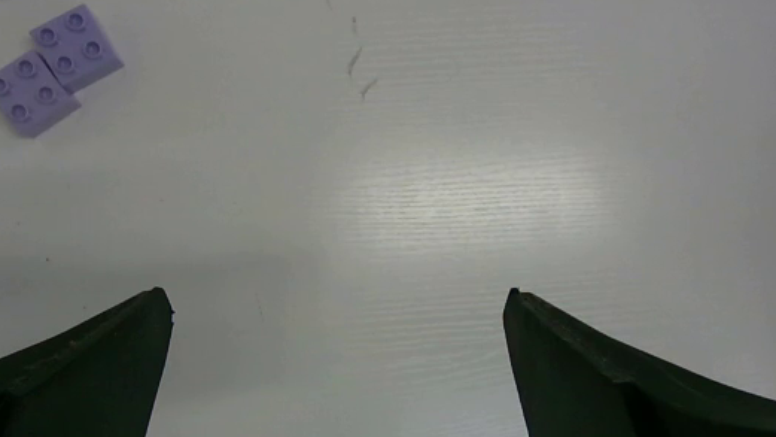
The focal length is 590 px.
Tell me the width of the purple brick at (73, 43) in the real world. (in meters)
0.032 meters
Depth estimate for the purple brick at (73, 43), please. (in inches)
11.7 inches
